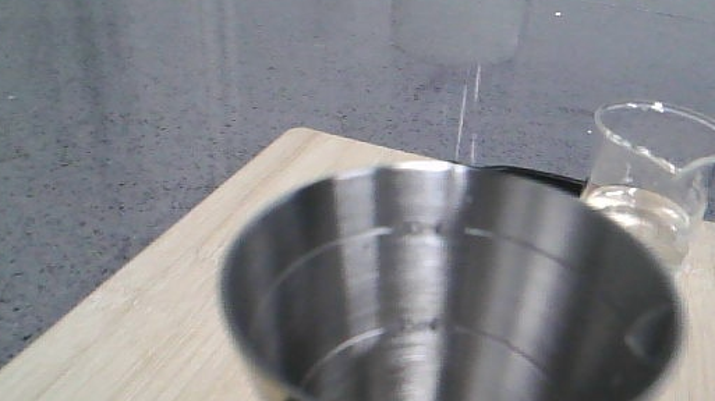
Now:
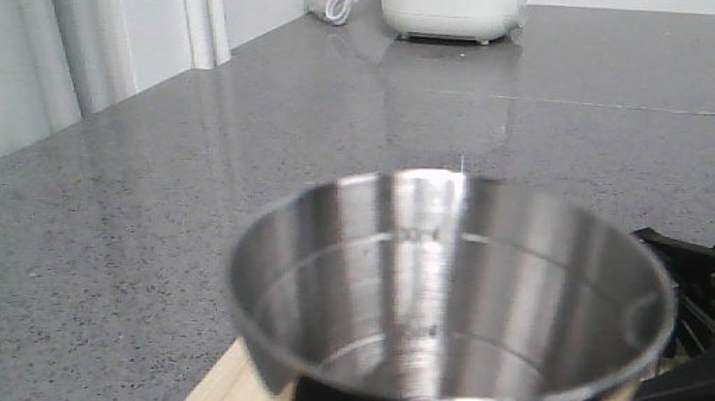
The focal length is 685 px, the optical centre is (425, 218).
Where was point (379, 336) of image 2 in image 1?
moved
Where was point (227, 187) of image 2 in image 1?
[229, 41]
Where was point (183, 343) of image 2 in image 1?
[179, 175]
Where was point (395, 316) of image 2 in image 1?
moved
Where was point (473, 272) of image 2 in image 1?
moved
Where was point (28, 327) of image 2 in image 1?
[5, 144]
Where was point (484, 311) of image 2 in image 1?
moved
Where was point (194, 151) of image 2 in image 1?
[192, 6]
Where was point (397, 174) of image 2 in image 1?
moved
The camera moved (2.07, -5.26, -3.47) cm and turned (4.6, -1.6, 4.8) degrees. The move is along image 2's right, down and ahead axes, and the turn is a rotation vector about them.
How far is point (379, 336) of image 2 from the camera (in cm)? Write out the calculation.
Same point in image 1: it moved, so can't triangulate
Depth by eye ≈ 11.6 cm
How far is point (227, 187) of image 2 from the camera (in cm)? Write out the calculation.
Same point in image 1: (229, 41)
Lens distortion: small
Without the rotation = (229, 41) rotated by (-4.6, 1.6, -4.8) degrees = (241, 115)
Shift in y = 115 − 187 = -72 px
Pixels from centre = 115 − 218 = -103 px
Depth = (focal length × move down − pixels from centre × move ahead) / shift = (685 × (-5.26) − (-103) × (-3.47)) / (-72) = (-3603.1 − 357.41) / (-72) = -3960.51 / (-72) = 55.0 cm
